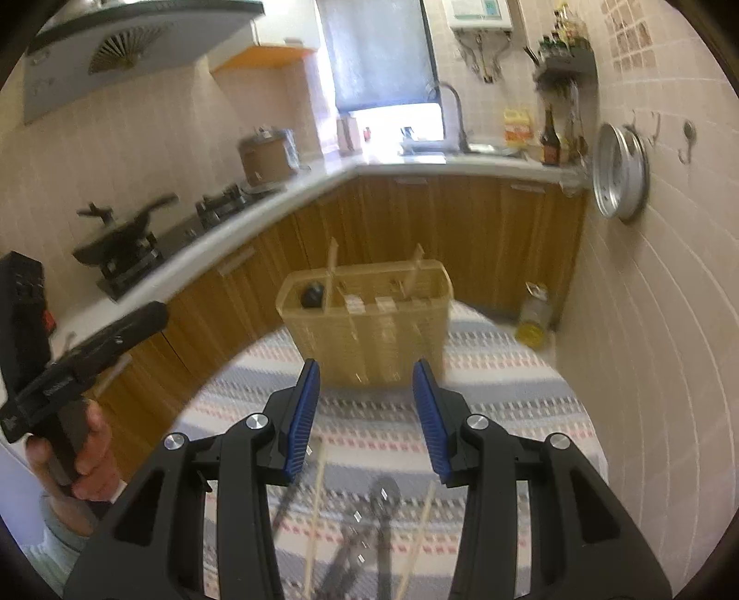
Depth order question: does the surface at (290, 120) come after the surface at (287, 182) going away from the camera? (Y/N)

Y.

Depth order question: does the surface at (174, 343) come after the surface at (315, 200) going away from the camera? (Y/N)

N.

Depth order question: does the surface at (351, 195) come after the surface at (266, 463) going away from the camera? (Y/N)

Y.

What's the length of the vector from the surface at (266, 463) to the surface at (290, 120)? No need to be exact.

1918 millimetres.

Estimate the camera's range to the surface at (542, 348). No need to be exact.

1217 millimetres.

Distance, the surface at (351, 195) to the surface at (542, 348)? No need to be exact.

1190 millimetres.

